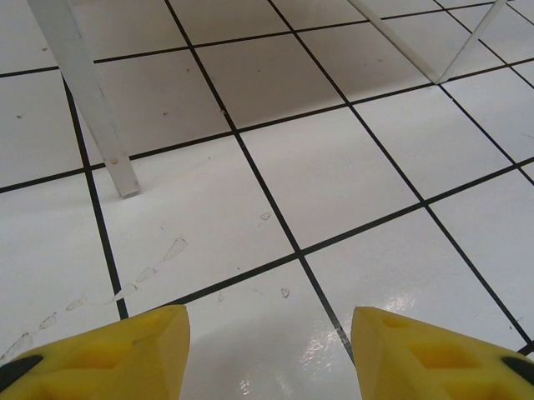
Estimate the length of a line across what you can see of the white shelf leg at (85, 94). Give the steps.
Physical size ≈ 1.2 cm
Endpoints: (75, 99), (101, 87)
Apparent size = √((101 - 75)² + (99 - 87)²) = 29 px
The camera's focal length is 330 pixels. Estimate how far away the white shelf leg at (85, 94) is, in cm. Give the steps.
Depth = focal length × physical size / apparent size = 330 × 1.2 / 29 = 13.7 cm
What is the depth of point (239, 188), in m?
0.213
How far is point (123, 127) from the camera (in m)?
0.225
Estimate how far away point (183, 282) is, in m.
0.178
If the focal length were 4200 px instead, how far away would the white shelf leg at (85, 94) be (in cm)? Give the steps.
Depth = focal length × physical size / apparent size = 4200 × 1.2 / 29 = 173.8 cm
